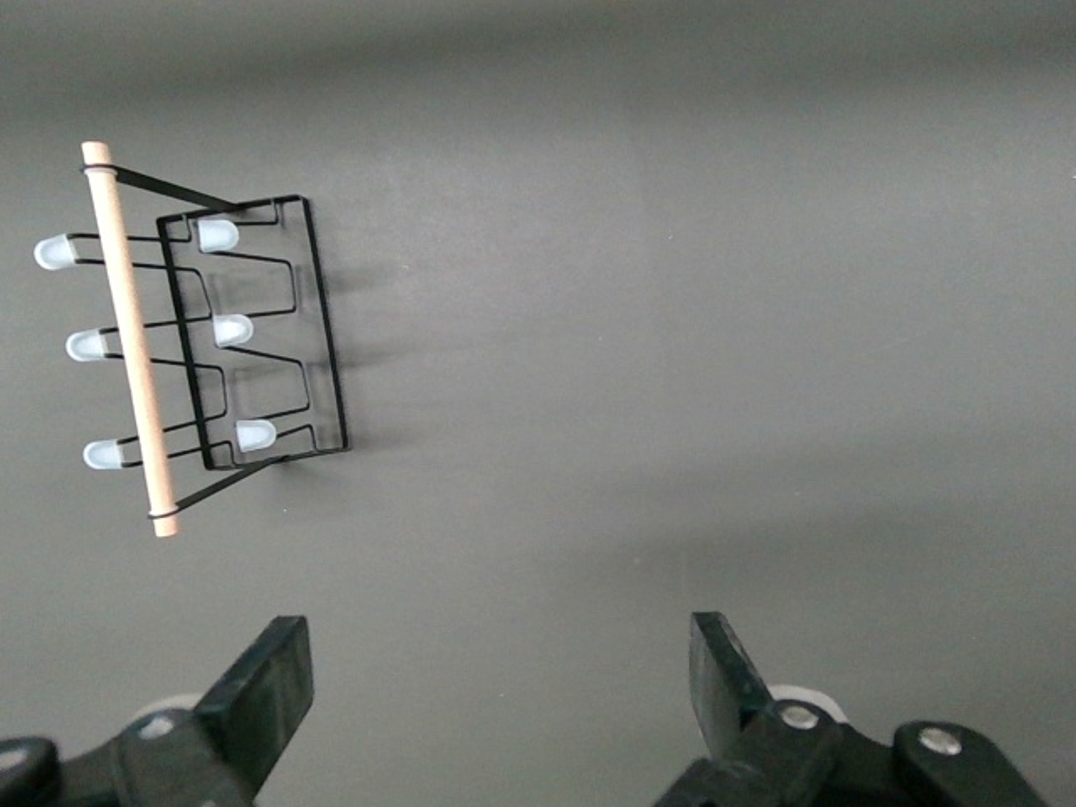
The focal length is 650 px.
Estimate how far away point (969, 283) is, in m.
0.57
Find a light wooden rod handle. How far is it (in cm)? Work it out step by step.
Pixel: (94, 152)
Edge pixels: (94, 142), (169, 535)
Apparent size = √((169 - 94)² + (535 - 142)²) = 400 px
Real size ≈ 25.1 cm
Distance = focal length × real size / apparent size = 650 × 25.1 / 400 = 40.8 cm
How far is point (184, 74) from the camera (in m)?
0.56
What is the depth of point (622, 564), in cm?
60.4
